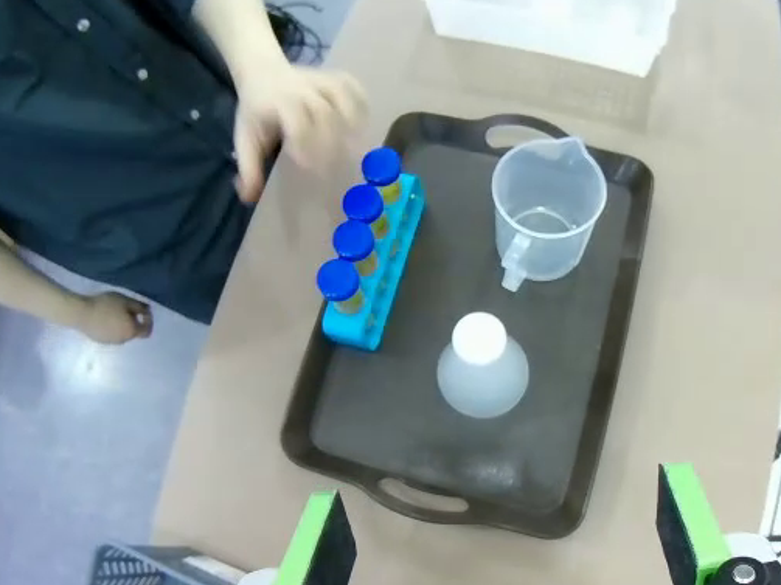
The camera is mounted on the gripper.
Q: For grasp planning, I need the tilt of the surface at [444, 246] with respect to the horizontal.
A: 1 degree
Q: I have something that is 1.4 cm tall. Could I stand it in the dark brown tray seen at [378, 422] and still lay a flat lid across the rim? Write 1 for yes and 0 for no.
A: 1
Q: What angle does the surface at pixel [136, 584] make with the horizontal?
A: 88 degrees
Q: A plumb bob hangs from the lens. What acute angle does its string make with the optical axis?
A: 22 degrees
